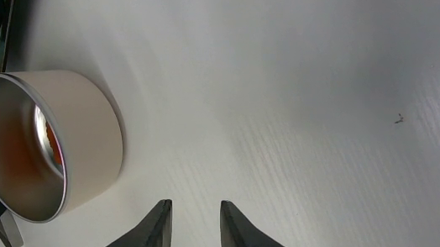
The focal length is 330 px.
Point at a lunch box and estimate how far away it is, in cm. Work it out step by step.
Pixel: (86, 145)
Edge pixels: (12, 73), (81, 204)
Size in pixels = √((81 − 12)² + (204 − 73)²) = 148 px
Real size ≈ 10.4 cm
Distance from the camera = focal length × real size ÷ size in pixels = 330 × 10.4 ÷ 148 = 23.2 cm
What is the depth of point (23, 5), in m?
0.283
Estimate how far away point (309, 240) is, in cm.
21.7
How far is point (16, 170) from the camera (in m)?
0.297
